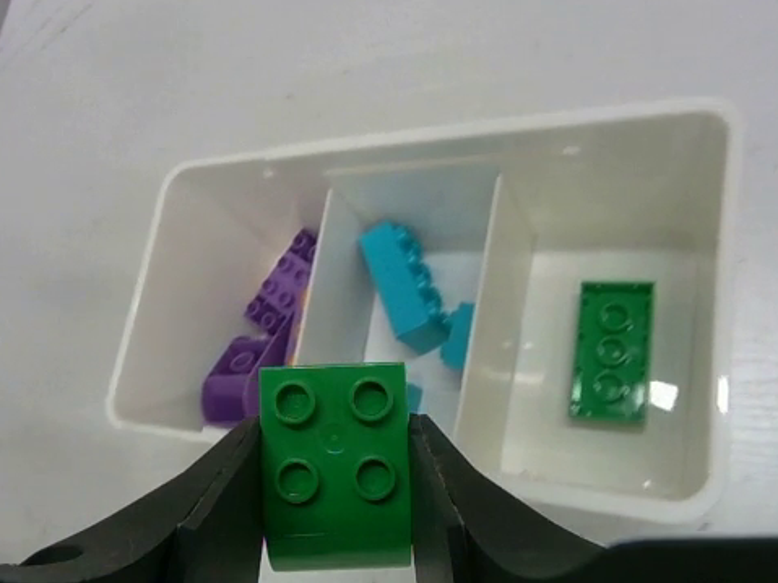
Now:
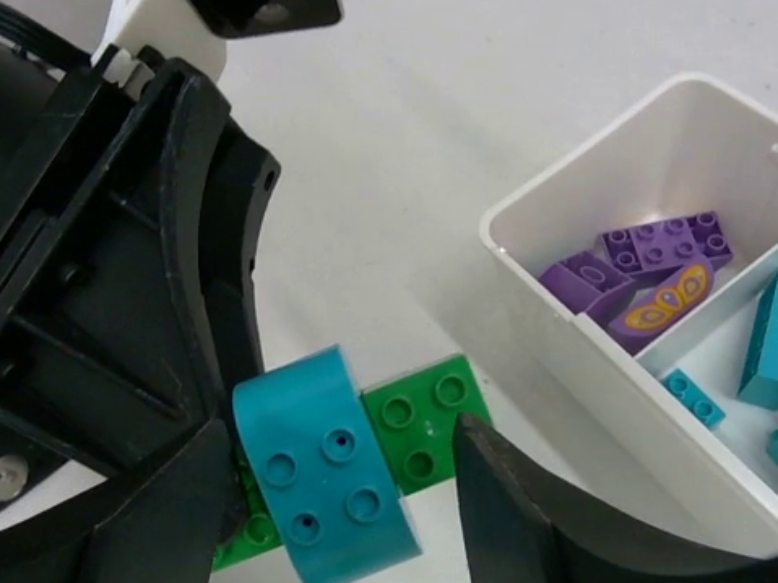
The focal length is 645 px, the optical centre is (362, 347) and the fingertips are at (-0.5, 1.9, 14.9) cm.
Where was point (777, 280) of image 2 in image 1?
[362, 250]
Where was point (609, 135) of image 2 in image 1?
[153, 255]
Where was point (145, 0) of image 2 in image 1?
out of view
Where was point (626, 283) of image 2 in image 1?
[269, 346]
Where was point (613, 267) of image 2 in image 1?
[261, 336]
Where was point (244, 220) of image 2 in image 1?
out of view
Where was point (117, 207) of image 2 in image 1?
out of view
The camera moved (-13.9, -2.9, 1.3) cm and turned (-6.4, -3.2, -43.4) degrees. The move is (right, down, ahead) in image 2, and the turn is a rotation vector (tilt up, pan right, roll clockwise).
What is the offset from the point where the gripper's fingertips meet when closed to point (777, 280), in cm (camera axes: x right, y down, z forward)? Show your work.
In image 1: (362, 250)
Lens distortion: small
With the camera's turn undone = (362, 250) rotated by (6.4, 3.2, 43.4) degrees = (490, 222)
Disparity in x = 490 - 777 = -287 px
Pixels from centre = 490 - 362 = 128 px
Depth = (focal length * move right - pixels from centre * move ahead) / disparity = (645 * (-13.9) - 128 * 1.3) / (-287) = (-8965.5 - 166.4) / (-287) = -9131.9 / (-287) = 31.8 cm
Right of the camera ~ 20.8 cm
Down from the camera ~ -3.4 cm
From the fingertips = (right, down, depth) - fingertips = (20.8, -3.4, 31.8) - (-0.5, 1.9, 14.9) = (21.3, -5.3, 16.9) cm
Between the fingers? no
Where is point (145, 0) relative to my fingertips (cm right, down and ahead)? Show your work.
In image 1: out of view, so can't triangulate
Depth by eye ~ 16.3 cm
Right of the camera ~ -5.6 cm
Down from the camera ~ -8.9 cm
From the fingertips = (right, down, depth) - fingertips = (-5.6, -8.9, 16.3) - (-0.5, 1.9, 14.9) = (-5.1, -10.8, 1.4) cm
Between the fingers? no
